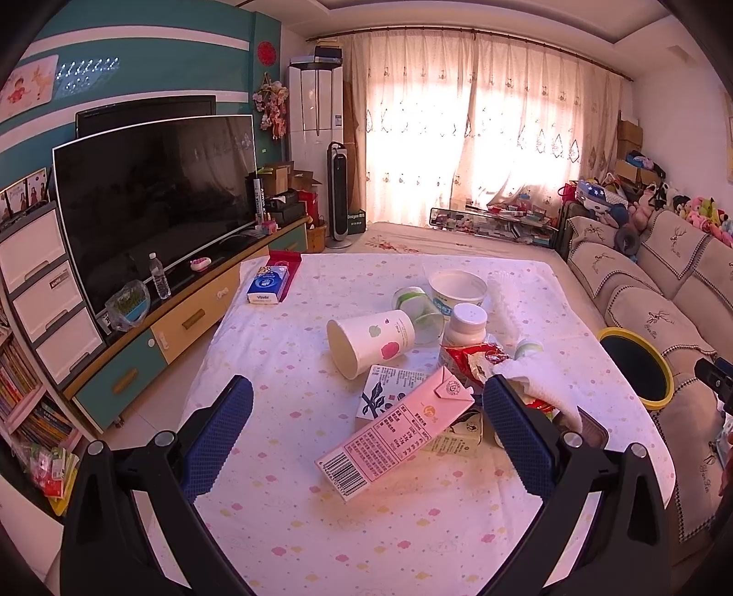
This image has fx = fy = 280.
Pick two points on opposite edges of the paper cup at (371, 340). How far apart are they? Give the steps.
Real size ≈ 5.6 cm
Edge pixels: (368, 315), (375, 364)
Size in pixels = √((375 − 368)² + (364 − 315)²) = 49 px
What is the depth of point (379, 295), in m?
0.469
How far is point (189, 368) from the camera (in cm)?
123.0
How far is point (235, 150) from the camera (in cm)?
160.6
